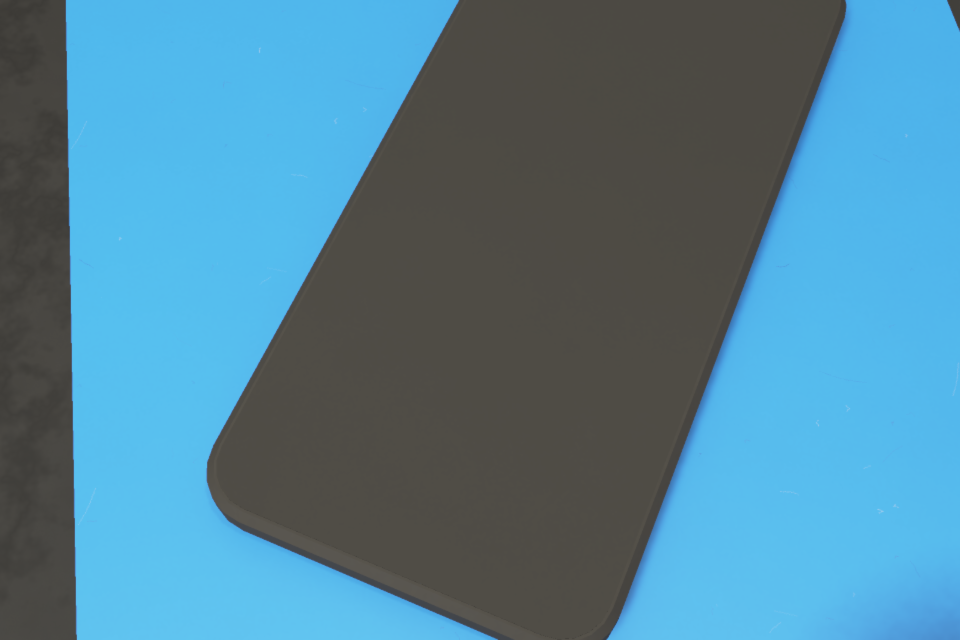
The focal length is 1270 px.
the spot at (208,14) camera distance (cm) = 26.9
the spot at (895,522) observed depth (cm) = 22.1
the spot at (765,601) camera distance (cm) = 21.4
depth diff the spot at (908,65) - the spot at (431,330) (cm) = 3.7
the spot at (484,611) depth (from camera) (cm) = 20.5
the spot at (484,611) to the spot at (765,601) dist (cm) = 4.8
